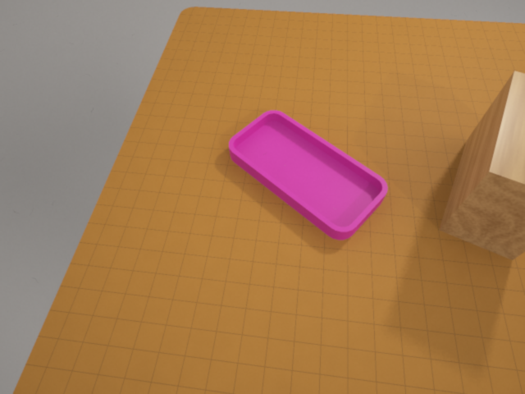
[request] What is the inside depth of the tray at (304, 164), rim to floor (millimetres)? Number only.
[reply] 8
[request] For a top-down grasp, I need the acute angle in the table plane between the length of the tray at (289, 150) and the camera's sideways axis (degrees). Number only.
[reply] 44
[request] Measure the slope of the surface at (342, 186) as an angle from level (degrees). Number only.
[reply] 0
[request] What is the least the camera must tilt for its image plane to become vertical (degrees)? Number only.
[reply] 57
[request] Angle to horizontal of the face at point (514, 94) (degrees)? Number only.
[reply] 0
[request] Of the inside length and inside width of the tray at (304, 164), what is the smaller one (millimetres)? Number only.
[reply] 47
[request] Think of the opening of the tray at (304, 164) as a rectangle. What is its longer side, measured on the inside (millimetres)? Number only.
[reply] 104
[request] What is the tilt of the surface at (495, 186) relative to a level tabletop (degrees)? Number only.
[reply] 90
